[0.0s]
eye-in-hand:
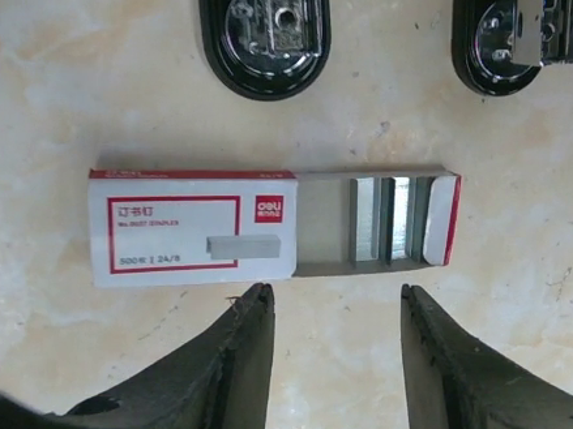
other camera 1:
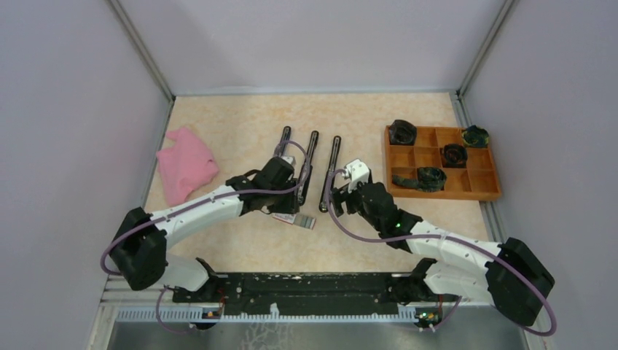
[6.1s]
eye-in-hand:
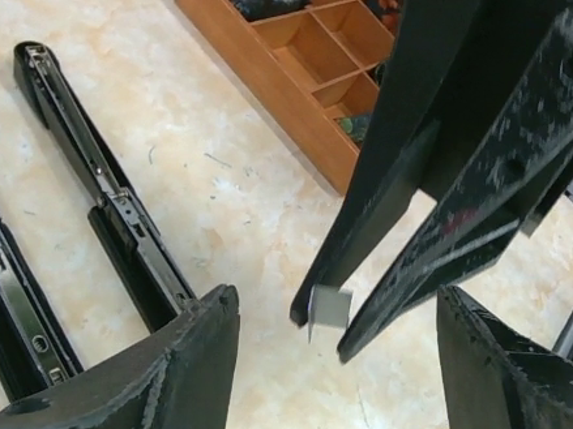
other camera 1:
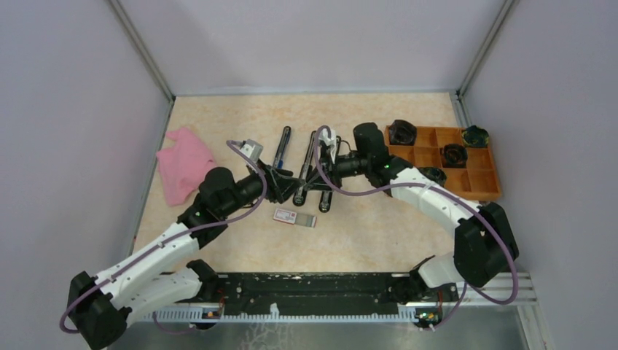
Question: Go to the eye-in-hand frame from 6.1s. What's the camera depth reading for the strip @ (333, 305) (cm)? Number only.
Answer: 17.6

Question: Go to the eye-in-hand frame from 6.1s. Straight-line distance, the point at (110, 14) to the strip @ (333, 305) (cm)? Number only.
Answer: 44.1

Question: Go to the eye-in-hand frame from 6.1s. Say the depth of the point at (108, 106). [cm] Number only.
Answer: 46.8

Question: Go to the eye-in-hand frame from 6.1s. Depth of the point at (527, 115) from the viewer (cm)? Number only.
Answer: 14.9

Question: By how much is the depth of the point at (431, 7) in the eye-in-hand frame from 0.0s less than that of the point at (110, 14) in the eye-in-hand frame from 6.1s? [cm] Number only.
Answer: 32.7

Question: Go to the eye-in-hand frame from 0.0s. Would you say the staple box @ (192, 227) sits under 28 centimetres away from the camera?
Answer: yep

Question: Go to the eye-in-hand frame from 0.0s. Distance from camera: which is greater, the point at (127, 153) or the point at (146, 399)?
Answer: point at (127, 153)

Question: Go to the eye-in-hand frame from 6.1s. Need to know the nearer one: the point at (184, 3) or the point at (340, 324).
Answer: point at (340, 324)

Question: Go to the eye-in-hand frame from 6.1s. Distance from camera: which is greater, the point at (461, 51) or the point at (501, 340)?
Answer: point at (461, 51)

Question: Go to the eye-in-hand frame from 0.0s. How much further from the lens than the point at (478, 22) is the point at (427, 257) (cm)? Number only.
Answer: 2.9

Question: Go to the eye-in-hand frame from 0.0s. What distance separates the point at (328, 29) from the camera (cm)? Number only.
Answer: 18.7

